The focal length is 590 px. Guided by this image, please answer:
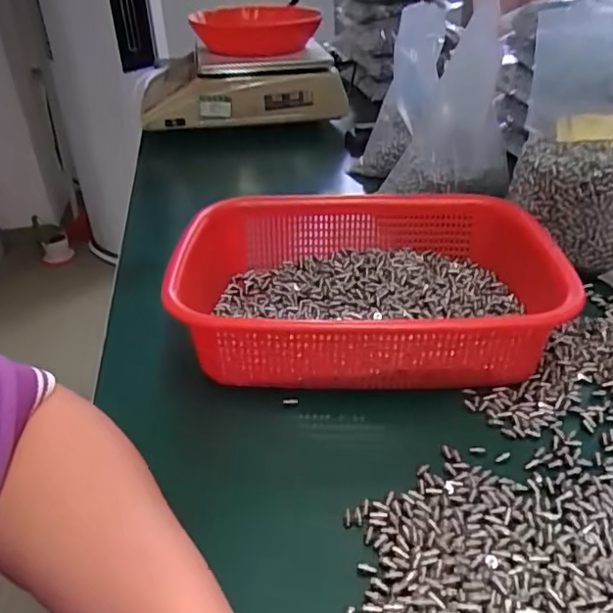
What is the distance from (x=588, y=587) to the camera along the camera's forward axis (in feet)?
0.950

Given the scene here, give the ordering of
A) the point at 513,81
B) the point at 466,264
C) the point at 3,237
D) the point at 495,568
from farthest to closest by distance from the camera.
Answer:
the point at 3,237 → the point at 513,81 → the point at 466,264 → the point at 495,568

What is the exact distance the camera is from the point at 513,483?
1.136ft

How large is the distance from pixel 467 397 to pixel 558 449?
67 mm

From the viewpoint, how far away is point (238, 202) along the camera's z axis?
0.542 m

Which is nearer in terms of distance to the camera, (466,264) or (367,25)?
(466,264)

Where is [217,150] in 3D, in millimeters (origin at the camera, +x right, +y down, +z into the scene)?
(-151, -267, 1005)

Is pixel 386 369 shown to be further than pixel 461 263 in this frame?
No

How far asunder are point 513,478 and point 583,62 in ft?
1.542

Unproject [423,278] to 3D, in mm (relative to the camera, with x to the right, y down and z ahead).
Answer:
(97, -23, 487)

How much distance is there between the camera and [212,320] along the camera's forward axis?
0.375 metres

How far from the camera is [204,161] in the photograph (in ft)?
3.412

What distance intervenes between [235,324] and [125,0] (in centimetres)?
245.5

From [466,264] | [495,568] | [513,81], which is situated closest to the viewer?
[495,568]

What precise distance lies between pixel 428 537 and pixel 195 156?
2.828 ft

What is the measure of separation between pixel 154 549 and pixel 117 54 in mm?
2444

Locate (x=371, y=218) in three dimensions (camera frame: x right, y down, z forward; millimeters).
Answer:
(62, -83, 559)

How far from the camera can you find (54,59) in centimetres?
243.2

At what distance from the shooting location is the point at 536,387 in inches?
16.39

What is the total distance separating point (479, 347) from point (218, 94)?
0.756 meters

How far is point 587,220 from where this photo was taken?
1.662ft

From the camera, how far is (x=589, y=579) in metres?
0.294

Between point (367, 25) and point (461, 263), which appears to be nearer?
point (461, 263)
